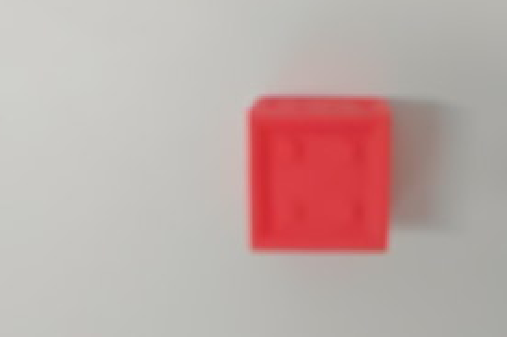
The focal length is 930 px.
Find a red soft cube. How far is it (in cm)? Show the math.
Position in the image: (319, 149)
Edges: (250, 174), (389, 174)
Apparent span = 389 - 250 = 139 px
Actual span ≈ 5.3 cm
Depth = focal length * actual span / apparent span = 930 * 5.3 / 139 = 35.5 cm
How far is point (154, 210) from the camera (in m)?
0.412
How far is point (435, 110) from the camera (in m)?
0.399
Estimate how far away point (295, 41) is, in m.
0.392
